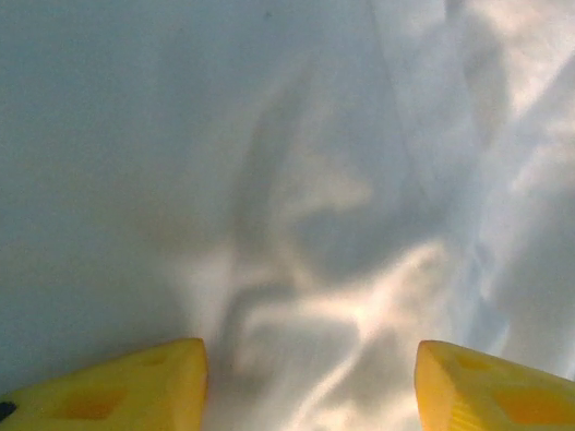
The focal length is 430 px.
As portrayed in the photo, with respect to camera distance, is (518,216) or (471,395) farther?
(518,216)

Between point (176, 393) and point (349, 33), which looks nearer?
point (176, 393)

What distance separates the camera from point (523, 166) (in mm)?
145

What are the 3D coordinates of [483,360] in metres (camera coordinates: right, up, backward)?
(0.036, -0.027, -0.077)

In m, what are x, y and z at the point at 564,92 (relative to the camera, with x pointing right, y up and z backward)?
(0.098, 0.044, -0.145)

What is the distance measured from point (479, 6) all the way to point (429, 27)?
0.061 ft

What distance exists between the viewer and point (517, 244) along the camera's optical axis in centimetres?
15.9

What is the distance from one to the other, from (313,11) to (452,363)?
8.1cm

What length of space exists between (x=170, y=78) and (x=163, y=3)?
14 millimetres

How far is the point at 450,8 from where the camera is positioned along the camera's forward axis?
0.115 metres

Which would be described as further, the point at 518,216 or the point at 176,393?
the point at 518,216

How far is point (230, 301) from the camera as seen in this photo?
0.348ft

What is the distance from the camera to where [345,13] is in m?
0.101

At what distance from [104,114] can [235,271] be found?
0.154 feet

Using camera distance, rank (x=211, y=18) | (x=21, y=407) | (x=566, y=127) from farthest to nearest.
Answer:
(x=566, y=127) > (x=211, y=18) > (x=21, y=407)

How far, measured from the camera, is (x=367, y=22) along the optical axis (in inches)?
4.10

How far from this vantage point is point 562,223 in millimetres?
163

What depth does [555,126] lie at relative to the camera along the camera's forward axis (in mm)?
147

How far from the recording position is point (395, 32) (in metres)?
0.109

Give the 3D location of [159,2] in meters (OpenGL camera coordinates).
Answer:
(-0.025, 0.042, -0.083)

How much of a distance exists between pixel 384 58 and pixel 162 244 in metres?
0.072

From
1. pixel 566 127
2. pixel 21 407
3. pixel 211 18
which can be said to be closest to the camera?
pixel 21 407
